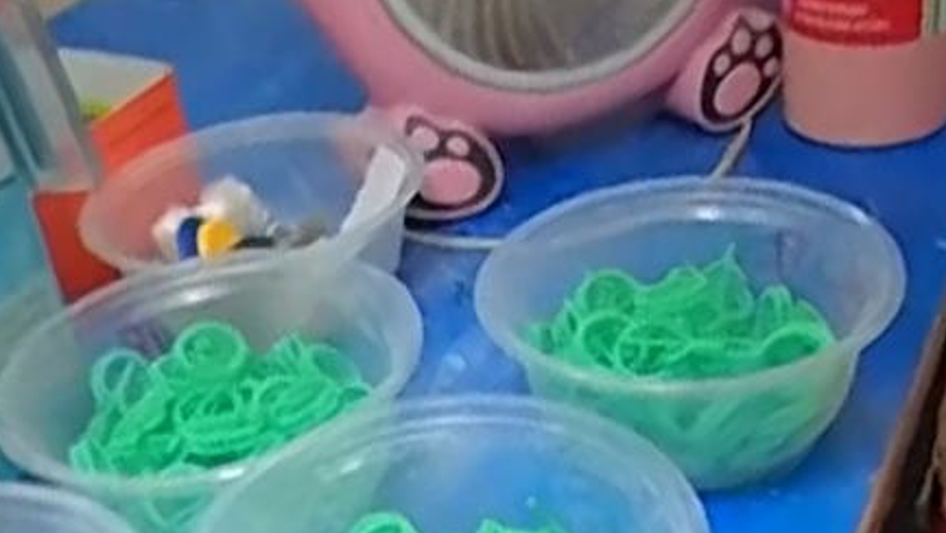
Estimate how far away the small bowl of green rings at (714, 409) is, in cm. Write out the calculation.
Edges: (472, 298), (905, 298)
Real size ≈ 14.8 cm
Size in pixels = 905 - 472 = 433 px
Focal length ≈ 1440 px
Distance from the camera = focal length · real size / size in pixels = 1440 · 14.8 / 433 = 49.2 cm
